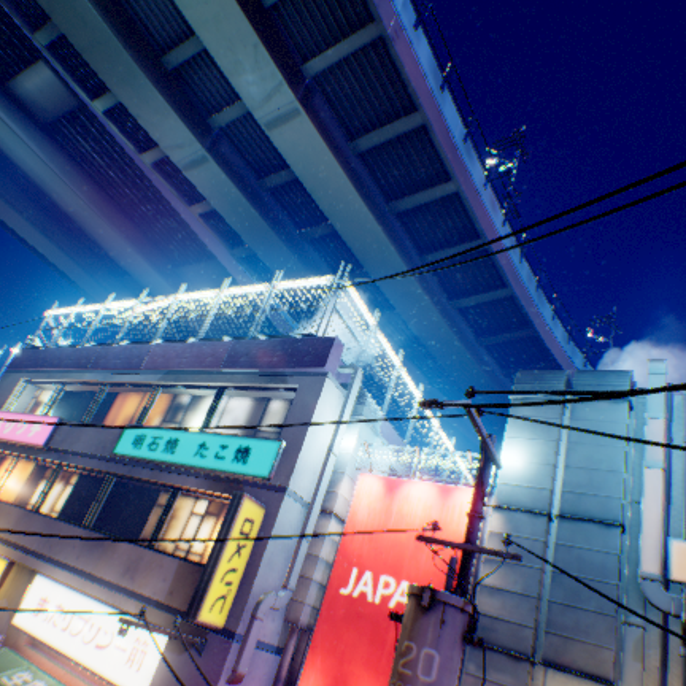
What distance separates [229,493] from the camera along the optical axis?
11285mm

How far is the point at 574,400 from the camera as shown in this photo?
13.7 feet

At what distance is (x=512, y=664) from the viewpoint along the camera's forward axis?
829 centimetres

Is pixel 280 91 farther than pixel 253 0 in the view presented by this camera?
Yes

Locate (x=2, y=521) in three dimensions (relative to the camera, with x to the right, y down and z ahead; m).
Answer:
(-10.53, 5.51, 14.40)

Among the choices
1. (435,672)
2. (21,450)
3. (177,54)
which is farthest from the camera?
(177,54)

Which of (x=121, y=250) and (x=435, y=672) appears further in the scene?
(x=121, y=250)

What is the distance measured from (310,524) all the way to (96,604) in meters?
5.54

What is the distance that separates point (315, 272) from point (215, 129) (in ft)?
28.8

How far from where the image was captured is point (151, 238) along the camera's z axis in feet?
112

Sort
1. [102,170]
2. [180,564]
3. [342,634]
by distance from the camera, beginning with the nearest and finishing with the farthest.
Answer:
1. [342,634]
2. [180,564]
3. [102,170]

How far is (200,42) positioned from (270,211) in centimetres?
789

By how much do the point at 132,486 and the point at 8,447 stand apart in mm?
6533

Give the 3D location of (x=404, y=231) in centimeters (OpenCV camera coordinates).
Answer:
(285, -533, 2567)

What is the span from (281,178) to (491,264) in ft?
36.4

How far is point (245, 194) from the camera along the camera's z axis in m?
24.7

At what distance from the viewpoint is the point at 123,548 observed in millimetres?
11646

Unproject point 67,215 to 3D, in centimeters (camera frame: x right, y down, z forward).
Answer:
(-1920, -878, 3460)

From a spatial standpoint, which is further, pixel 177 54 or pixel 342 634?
pixel 177 54

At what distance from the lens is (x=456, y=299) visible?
28.8m

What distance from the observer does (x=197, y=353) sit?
590 inches

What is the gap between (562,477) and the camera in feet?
32.3

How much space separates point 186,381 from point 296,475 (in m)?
5.29
